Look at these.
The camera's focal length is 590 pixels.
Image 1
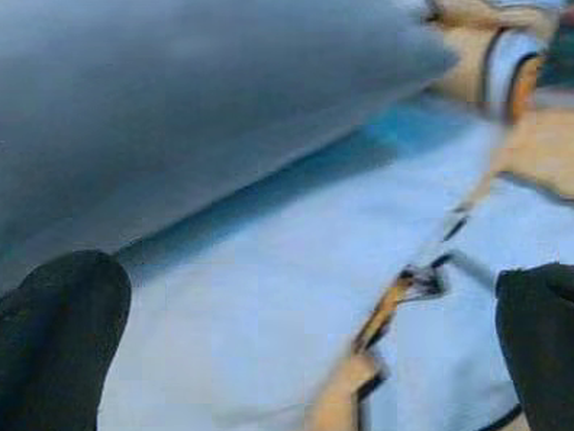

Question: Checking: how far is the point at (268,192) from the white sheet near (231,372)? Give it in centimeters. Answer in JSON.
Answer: {"estimate_cm": 13.6}

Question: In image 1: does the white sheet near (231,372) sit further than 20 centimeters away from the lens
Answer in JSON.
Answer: {"estimate": true}

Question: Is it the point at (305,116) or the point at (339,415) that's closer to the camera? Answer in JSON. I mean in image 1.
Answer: {"estimate": "point at (339,415)"}

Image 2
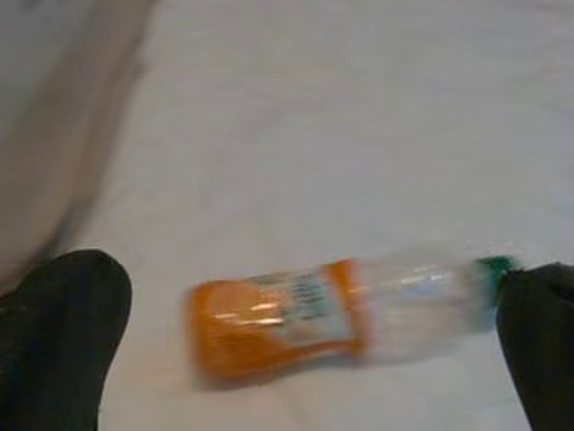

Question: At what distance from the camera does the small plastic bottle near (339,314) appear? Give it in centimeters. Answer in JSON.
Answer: {"estimate_cm": 31.6}

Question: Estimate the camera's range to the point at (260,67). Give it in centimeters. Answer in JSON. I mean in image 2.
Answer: {"estimate_cm": 65.2}

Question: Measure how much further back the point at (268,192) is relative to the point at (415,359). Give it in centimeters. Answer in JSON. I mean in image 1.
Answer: {"estimate_cm": 11.2}

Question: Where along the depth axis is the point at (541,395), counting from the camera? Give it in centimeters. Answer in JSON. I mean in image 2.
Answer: {"estimate_cm": 8.8}

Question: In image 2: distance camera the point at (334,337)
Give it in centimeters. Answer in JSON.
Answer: {"estimate_cm": 31.3}

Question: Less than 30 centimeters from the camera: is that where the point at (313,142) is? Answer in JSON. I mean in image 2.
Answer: {"estimate": false}

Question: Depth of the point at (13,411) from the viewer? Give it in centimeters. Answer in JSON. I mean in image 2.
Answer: {"estimate_cm": 6.0}

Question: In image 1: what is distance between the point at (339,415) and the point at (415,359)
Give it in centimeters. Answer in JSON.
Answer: {"estimate_cm": 4.5}

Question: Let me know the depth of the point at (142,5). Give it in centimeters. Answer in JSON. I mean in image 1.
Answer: {"estimate_cm": 30.7}

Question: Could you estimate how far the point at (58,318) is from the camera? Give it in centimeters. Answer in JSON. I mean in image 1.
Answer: {"estimate_cm": 7.3}

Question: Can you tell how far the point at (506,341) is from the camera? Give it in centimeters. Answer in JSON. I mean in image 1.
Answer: {"estimate_cm": 10.3}

